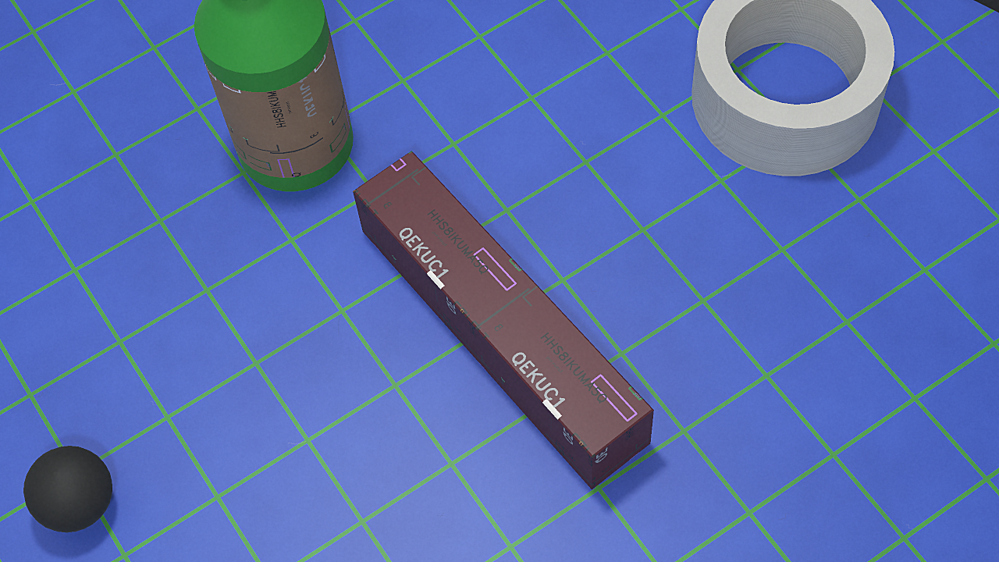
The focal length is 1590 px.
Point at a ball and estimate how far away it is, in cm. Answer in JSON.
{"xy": [68, 489], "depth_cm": 77.0}
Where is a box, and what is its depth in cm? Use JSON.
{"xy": [505, 320], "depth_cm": 79.7}
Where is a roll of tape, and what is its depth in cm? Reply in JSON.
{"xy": [784, 126], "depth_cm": 83.9}
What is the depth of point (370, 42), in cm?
93.7
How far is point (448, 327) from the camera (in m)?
0.844
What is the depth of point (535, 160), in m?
0.893
